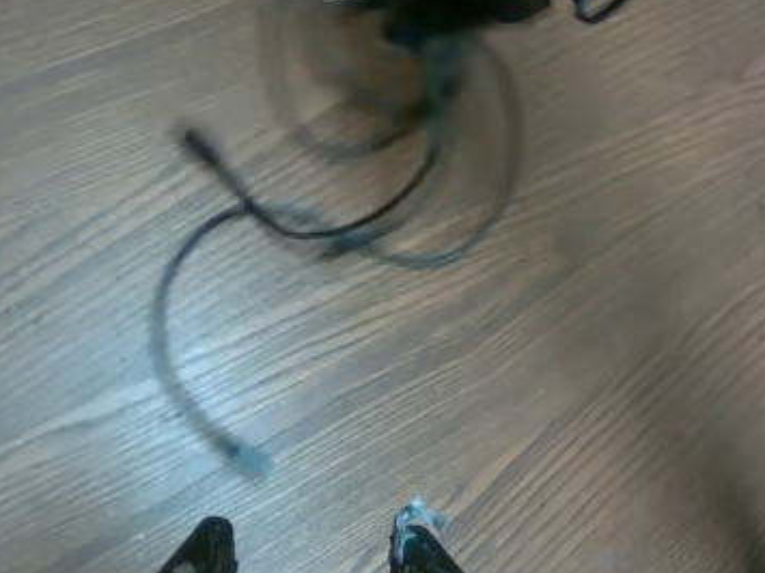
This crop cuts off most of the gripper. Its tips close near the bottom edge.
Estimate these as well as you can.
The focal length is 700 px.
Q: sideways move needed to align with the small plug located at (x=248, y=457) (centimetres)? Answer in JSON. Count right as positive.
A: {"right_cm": -4.7}
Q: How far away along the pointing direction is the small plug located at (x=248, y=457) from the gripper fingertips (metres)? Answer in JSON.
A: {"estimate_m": 0.279}
